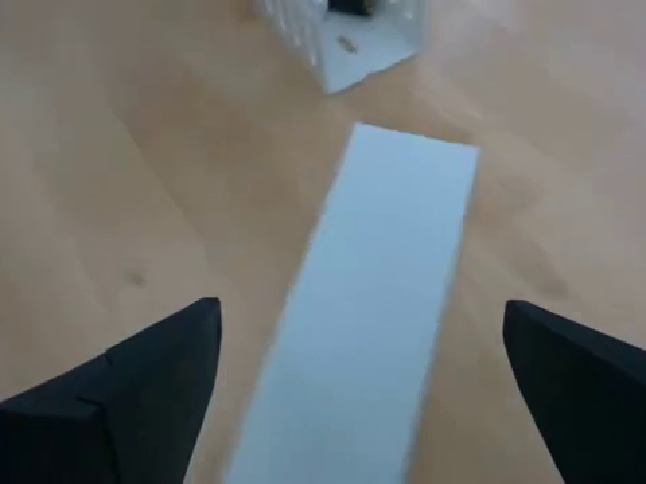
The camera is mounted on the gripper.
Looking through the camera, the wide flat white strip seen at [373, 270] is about 0.17 m away.
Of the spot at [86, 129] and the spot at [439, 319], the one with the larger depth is the spot at [86, 129].
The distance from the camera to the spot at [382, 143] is 0.19 m.
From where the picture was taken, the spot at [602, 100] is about 0.20 m away.
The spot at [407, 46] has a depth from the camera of 0.22 m.
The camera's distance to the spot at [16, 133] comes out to 0.22 m.
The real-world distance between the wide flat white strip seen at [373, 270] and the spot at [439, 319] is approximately 0.03 m.
